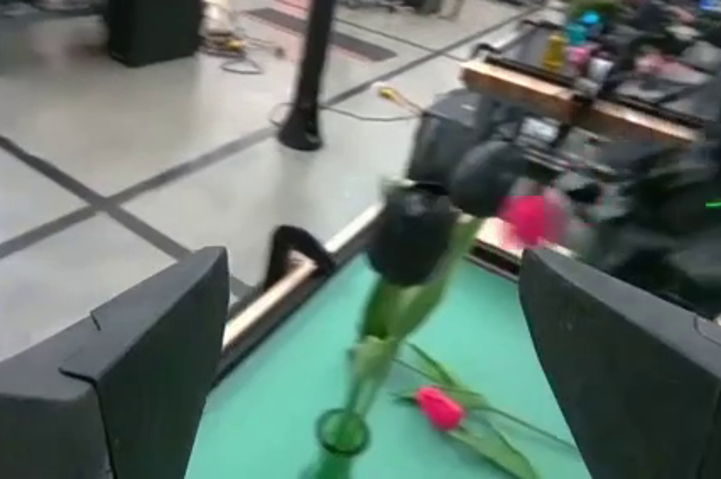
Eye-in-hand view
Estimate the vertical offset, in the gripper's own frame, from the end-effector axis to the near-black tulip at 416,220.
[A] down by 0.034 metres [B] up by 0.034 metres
[A] down by 0.034 metres

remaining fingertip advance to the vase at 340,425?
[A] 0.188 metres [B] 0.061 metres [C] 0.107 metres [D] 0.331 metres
[A] 0.188 metres

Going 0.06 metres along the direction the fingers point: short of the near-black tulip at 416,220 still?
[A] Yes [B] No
[A] Yes

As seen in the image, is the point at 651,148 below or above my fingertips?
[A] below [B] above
[B] above

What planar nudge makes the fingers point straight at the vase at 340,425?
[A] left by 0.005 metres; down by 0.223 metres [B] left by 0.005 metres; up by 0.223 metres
[A] left by 0.005 metres; down by 0.223 metres

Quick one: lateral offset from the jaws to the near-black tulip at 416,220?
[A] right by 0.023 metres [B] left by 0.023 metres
[A] right by 0.023 metres

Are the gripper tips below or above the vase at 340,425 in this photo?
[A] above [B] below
[A] above

